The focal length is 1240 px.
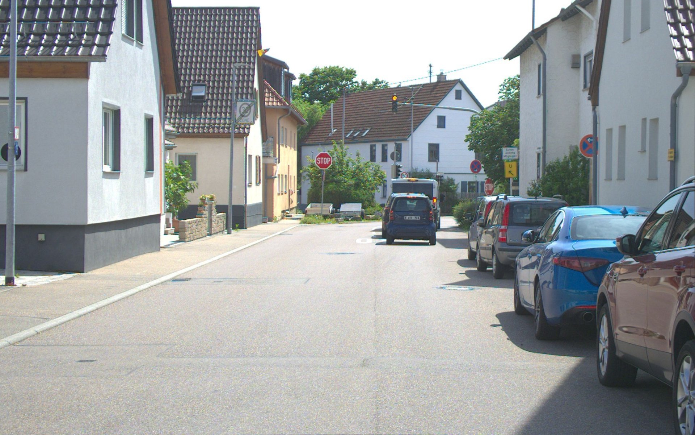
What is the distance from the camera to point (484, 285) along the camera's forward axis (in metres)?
21.7

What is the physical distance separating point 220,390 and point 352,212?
57.9 m

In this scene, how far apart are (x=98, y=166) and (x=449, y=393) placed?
14346mm

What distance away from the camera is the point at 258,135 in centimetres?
5081

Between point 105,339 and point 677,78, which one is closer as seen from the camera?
point 105,339

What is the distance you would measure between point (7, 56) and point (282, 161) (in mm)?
42648

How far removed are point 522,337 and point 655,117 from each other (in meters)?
12.3

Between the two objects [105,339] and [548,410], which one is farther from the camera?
[105,339]

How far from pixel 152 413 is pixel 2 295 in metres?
9.59

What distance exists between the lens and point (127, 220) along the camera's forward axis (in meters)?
25.3

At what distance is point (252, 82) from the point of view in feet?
173

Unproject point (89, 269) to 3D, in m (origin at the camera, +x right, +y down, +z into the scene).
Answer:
(-4.73, 1.03, 22.94)

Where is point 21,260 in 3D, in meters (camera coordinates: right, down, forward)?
(-6.00, 0.88, 23.00)

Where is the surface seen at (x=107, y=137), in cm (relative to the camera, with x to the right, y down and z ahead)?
(-449, -141, 2343)

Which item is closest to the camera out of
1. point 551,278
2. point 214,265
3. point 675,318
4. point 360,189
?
point 675,318

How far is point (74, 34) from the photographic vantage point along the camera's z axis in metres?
23.0

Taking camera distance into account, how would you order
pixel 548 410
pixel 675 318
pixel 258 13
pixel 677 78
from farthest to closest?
pixel 258 13 → pixel 677 78 → pixel 548 410 → pixel 675 318

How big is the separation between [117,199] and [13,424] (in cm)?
1625

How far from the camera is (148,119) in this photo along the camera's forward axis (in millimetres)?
27523

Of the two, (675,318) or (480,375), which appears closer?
(675,318)

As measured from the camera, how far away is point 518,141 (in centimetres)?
5410

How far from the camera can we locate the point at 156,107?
28583 millimetres

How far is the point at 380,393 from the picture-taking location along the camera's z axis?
959 centimetres
